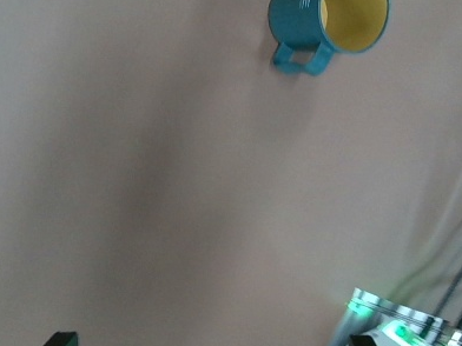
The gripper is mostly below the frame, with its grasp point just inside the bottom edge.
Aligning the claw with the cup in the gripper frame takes 10.6 centimetres right and 18.4 centimetres up.
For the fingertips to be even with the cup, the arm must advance 31.8 centimetres.
